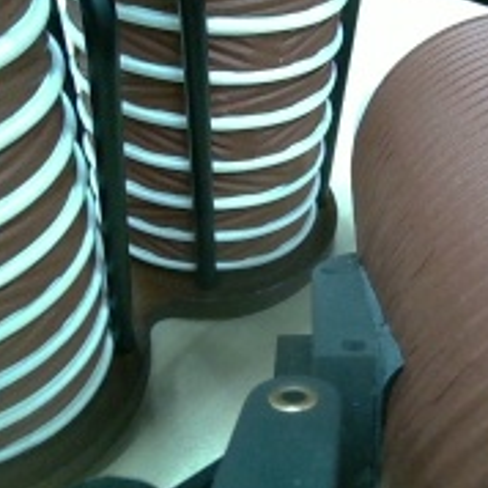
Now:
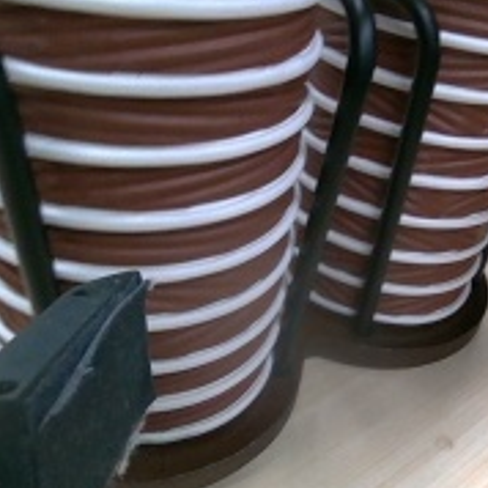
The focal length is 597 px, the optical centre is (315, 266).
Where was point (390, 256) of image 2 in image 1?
[214, 207]
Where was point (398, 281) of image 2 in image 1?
[232, 227]
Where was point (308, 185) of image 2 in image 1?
[90, 162]
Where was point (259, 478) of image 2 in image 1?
[121, 463]
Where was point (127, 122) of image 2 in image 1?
out of view
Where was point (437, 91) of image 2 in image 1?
[213, 28]
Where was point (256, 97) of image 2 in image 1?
out of view
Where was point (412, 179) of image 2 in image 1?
[213, 126]
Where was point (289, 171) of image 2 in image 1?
[53, 157]
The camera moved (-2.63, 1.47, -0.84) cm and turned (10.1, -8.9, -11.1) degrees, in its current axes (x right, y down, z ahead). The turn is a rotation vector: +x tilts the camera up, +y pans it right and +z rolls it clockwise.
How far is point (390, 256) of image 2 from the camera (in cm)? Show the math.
In image 1: (214, 207)
Lens distortion: small
Corrected for the turn = (214, 207) rotated by (-10.1, 8.9, 11.1) degrees = (310, 303)
Shift in x = 310 - 390 = -80 px
Pixels from centre = 310 - 315 = -5 px
Depth = (focal length · move right - pixels from centre · move ahead) / shift = (597 · (-2.63) - (-5) · (-0.84)) / (-80) = (-1570.11 - 4.2) / (-80) = -1574.31 / (-80) = 19.7 cm
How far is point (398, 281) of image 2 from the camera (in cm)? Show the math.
In image 1: (232, 227)
Lens distortion: small
Corrected for the turn = (232, 227) rotated by (-10.1, 8.9, 11.1) degrees = (324, 326)
Shift in x = 324 - 398 = -74 px
Pixels from centre = 324 - 315 = 9 px
Depth = (focal length · move right - pixels from centre · move ahead) / shift = (597 · (-2.63) - 9 · (-0.84)) / (-74) = (-1570.11 - (-7.56)) / (-74) = -1562.55 / (-74) = 21.1 cm
